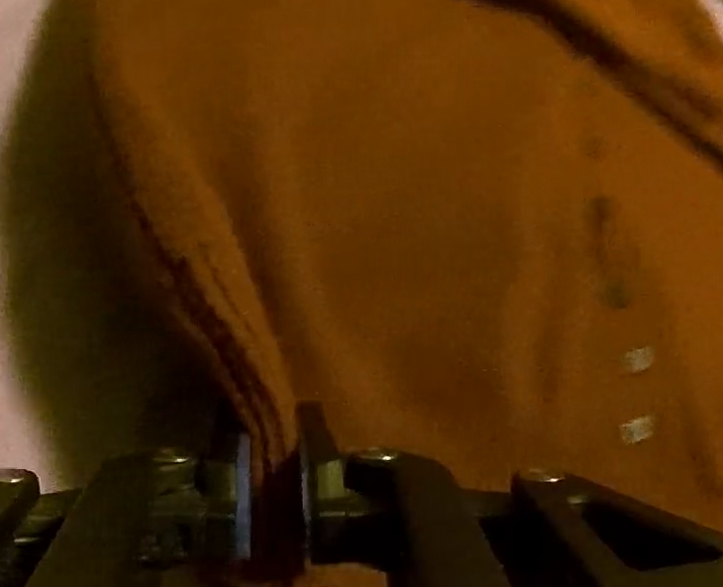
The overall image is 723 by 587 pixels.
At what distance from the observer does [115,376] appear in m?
0.177

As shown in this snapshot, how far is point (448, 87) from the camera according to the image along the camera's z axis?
0.288 m

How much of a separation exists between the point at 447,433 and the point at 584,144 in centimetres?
16.7

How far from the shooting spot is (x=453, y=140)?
275mm

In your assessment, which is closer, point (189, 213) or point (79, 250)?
point (189, 213)

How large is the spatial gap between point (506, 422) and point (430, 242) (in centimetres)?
6.4

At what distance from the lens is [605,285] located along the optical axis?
0.292 meters

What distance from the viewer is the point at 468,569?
0.076 metres

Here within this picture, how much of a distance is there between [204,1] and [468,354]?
0.144m

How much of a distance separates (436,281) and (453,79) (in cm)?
9.4

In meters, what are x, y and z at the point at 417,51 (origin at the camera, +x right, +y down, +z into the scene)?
(0.023, -0.095, 0.286)

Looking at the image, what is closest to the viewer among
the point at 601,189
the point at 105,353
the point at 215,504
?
the point at 215,504

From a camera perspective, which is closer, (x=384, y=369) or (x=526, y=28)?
(x=384, y=369)

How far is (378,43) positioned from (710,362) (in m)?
0.207

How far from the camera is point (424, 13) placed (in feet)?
0.986

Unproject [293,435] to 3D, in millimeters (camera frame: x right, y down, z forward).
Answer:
(-12, 26, 135)

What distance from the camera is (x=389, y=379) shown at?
0.224 meters

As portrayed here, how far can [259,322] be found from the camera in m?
0.144

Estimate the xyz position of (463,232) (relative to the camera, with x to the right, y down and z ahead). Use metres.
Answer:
(0.036, -0.021, 0.260)

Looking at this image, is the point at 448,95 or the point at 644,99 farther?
the point at 644,99

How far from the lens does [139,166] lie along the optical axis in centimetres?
14.7

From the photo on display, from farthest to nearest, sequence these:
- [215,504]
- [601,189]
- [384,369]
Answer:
[601,189] > [384,369] > [215,504]

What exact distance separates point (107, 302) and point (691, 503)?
240mm
